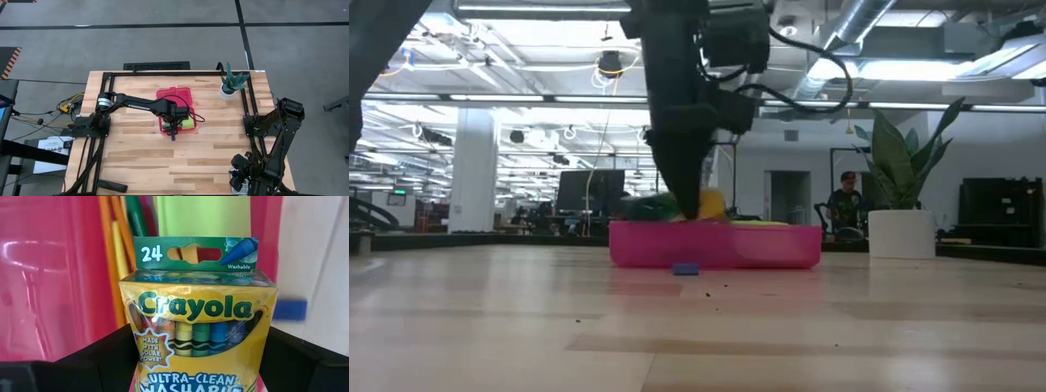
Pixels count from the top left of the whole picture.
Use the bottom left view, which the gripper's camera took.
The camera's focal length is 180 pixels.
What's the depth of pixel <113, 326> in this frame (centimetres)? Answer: about 17.0 centimetres
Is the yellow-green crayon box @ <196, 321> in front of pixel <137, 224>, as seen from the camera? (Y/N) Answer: Y
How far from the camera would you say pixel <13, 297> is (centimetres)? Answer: about 18.0 centimetres
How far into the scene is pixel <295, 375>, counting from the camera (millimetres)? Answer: about 66 millimetres
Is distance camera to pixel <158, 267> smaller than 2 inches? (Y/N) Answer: N
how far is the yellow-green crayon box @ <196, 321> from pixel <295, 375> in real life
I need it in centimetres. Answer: about 4.2 centimetres
